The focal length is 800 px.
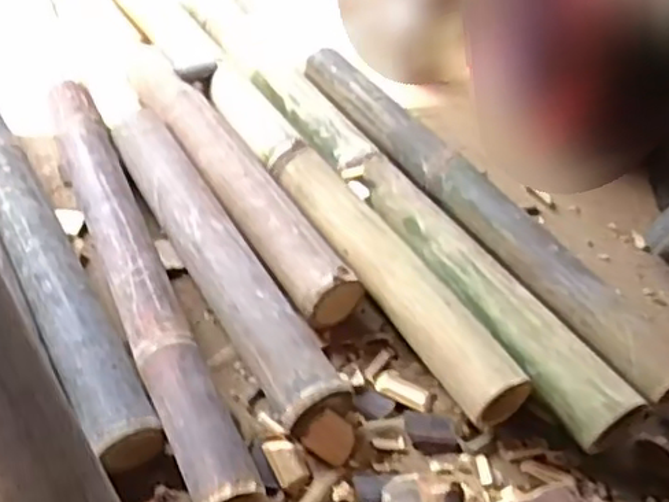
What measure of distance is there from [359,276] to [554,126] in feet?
1.52

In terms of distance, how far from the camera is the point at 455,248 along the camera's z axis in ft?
3.07

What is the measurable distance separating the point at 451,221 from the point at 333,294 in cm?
17.3

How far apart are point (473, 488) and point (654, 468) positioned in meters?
0.19

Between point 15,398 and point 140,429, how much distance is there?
36.1 centimetres

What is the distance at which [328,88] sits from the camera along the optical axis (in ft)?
3.71

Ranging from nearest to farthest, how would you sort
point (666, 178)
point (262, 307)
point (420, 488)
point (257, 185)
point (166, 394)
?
1. point (420, 488)
2. point (166, 394)
3. point (262, 307)
4. point (257, 185)
5. point (666, 178)

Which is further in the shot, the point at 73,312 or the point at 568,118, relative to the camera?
the point at 568,118

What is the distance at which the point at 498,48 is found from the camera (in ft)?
4.10

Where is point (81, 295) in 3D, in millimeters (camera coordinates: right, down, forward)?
(-269, 47, 833)

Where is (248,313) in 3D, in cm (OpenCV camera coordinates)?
(-9.1, 6.7, 85.1)

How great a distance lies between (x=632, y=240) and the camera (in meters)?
1.10

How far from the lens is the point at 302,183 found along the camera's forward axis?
39.41 inches

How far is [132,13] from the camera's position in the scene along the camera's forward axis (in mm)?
1288

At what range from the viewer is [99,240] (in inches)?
36.09

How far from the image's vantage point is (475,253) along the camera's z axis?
3.057 feet

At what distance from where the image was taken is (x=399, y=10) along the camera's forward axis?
130.7 centimetres

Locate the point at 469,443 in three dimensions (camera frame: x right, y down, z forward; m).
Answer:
(0.140, 0.202, 0.848)

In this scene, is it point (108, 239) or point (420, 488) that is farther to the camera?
point (108, 239)

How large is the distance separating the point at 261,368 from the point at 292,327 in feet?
0.18

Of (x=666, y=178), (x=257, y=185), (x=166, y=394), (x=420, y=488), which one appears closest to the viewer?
(x=420, y=488)

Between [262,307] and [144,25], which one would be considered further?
[144,25]

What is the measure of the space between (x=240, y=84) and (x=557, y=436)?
2.058 ft
